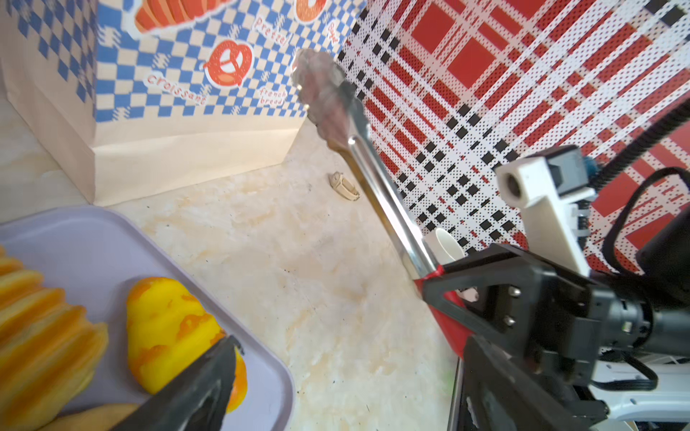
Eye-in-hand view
- Across and up/down, how far is the croissant at <159, 14> from where the TCP is pointing, in m?
- left 0.129 m and up 0.127 m
- What's the approach distance from the fingertips to the croissant at <159, 14>, in m?
- 0.147 m
- Which direction and how far sideways to align the fingertips with the tray at <92, 253>, in m?
- left 0.227 m
- Would the hand remain short of the tray at <92, 253> following a 0.3 m forward move along its axis? Reply YES or NO.
- NO
